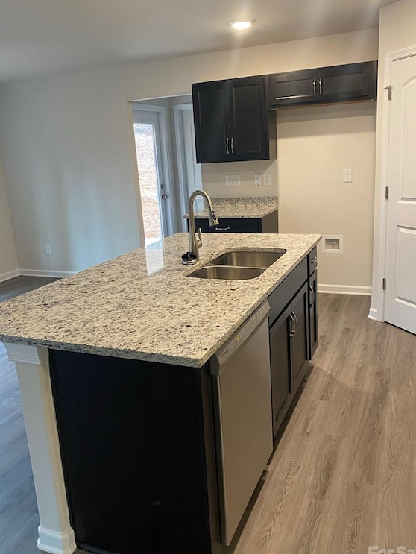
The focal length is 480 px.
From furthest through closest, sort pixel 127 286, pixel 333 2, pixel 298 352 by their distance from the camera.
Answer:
pixel 333 2, pixel 298 352, pixel 127 286

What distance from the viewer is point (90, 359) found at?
163 cm

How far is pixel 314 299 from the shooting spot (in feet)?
10.1

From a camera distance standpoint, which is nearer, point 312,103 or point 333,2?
point 333,2

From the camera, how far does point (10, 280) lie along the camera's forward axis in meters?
6.17

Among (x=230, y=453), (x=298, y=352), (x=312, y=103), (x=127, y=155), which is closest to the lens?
(x=230, y=453)

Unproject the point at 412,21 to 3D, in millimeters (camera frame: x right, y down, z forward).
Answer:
(1417, -1766, 3286)

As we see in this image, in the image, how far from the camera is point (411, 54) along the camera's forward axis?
334 centimetres

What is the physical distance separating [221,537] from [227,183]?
3841mm

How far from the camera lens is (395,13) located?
340 centimetres

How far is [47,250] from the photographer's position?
6.18m

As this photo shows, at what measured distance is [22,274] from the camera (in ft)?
21.1

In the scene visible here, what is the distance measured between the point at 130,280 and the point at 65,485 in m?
0.92

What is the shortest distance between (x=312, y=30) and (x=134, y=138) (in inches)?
88.3

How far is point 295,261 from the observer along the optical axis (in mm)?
2473

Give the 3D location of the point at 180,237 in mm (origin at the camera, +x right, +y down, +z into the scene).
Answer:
(-201, -285, 3424)

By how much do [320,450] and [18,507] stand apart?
1439 millimetres

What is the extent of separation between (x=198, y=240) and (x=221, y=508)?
1535mm

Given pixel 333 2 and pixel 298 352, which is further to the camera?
pixel 333 2

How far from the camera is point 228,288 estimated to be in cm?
206

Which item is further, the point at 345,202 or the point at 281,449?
the point at 345,202

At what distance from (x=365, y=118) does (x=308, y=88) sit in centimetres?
62

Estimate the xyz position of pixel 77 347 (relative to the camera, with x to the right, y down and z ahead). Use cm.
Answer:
(-42, 23, 154)
